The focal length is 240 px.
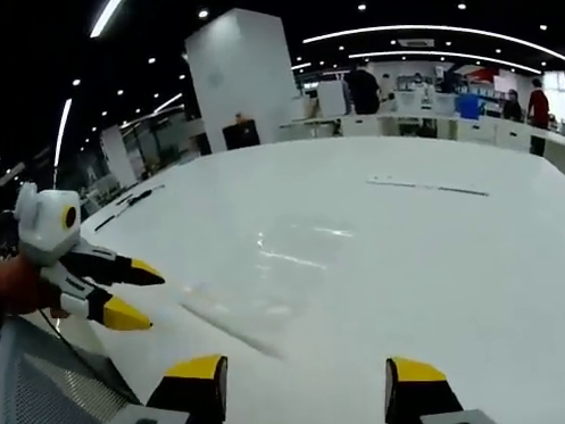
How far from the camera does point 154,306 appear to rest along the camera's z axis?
0.311 meters

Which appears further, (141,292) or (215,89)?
(215,89)

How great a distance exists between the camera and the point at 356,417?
0.129 meters

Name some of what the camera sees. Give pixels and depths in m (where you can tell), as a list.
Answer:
- chair (36, 401)
- bag (269, 282): 0.307 m
- white pillar (241, 72): 2.503 m

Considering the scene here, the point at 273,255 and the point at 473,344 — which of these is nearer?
the point at 473,344

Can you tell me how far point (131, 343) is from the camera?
0.247 metres

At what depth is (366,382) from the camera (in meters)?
0.156

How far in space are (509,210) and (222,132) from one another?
2.675 metres

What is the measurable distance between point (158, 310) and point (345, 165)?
0.613 m

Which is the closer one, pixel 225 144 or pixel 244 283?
pixel 244 283

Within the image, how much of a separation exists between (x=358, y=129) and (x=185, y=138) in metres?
3.963

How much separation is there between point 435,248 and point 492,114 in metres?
4.686

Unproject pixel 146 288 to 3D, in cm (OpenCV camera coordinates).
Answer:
(-24.4, 12.5, 35.9)

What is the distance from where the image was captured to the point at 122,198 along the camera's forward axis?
1259 mm

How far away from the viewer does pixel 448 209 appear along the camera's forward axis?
36.1 cm

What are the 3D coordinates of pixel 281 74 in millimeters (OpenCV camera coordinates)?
(-53, -1768, 2710)

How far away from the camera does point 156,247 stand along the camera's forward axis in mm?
492

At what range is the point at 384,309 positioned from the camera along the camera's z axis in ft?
0.725
